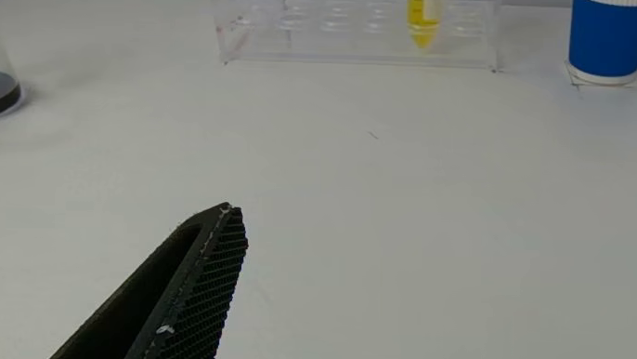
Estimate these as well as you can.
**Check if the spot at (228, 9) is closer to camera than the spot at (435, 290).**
No

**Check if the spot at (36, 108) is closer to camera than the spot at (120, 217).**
No

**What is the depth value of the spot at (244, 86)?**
Roughly 20 inches from the viewpoint.

